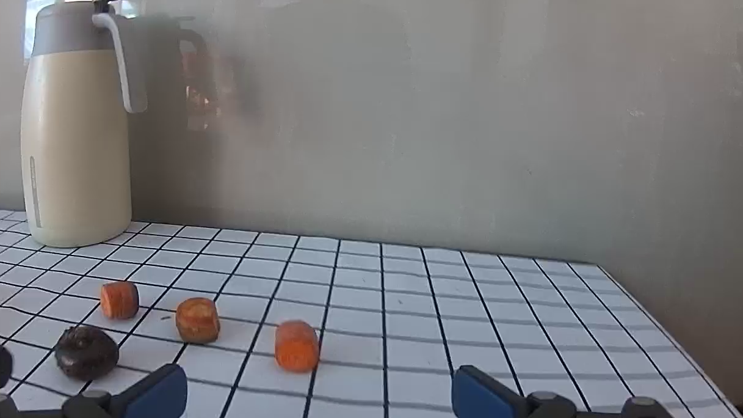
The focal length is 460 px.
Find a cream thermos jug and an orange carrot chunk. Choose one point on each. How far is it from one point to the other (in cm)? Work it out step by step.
Cream thermos jug: pixel (83, 82), depth ≈ 40.3 cm
Orange carrot chunk: pixel (297, 344), depth ≈ 29.2 cm
Difference in the image plane ≈ 33.5 cm
Depth difference = 40.3 - 29.2 = 11.1 cm
Total distance = √(difference in the image plane² + depth difference²) = √(33.5² + 11.1²) = 35.3 cm
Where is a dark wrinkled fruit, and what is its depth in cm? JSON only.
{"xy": [86, 353], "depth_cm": 25.8}
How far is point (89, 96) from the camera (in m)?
0.411
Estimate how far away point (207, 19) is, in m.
0.484
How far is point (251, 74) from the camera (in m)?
0.504
